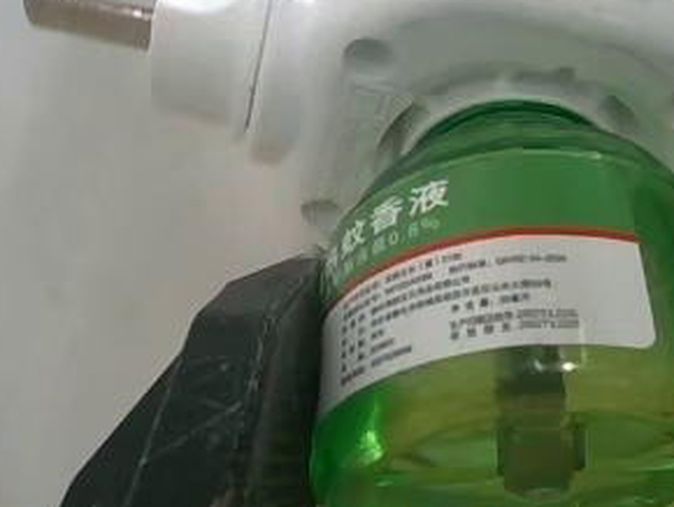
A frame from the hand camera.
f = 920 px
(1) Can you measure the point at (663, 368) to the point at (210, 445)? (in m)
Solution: 0.034 m
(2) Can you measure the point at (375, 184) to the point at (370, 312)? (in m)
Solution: 0.014 m
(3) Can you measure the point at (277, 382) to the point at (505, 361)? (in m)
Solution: 0.018 m
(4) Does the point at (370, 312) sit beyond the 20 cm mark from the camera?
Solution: no
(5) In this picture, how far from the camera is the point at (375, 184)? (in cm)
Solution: 8.6 cm
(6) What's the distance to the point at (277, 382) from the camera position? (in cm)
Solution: 7.4 cm
